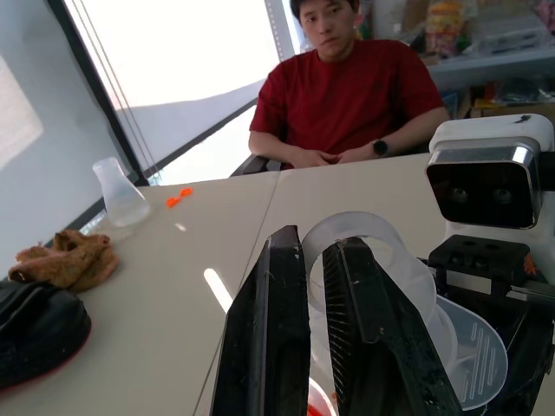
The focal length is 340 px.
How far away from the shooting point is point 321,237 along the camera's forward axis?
0.304ft

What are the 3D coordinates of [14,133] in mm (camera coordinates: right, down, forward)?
(-618, -174, 794)

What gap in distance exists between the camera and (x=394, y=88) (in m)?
1.048

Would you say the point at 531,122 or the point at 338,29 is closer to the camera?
the point at 531,122

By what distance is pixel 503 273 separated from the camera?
148mm

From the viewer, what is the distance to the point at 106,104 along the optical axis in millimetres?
1033

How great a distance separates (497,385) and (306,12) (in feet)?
3.649

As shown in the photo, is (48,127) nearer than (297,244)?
No

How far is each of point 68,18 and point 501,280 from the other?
3.761 ft

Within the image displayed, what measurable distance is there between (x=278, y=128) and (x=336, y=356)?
1.184m

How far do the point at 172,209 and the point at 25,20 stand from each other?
617mm

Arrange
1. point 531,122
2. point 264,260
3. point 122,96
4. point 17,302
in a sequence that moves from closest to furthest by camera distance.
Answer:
point 264,260 → point 531,122 → point 17,302 → point 122,96

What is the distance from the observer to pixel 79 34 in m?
0.941

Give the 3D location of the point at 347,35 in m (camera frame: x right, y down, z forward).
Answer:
(0.214, -0.531, 1.043)

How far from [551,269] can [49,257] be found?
1.930 feet

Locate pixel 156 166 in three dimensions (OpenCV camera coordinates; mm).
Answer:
(-428, -146, 1211)

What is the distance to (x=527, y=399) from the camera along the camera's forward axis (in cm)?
12.6

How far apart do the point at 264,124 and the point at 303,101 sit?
0.525 ft

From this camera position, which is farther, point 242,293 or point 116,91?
point 116,91

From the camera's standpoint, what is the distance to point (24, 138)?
2.676 ft

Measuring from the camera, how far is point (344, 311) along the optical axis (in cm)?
6.7

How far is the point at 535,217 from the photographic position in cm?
14.8

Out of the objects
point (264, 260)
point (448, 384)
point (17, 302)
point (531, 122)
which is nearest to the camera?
point (448, 384)
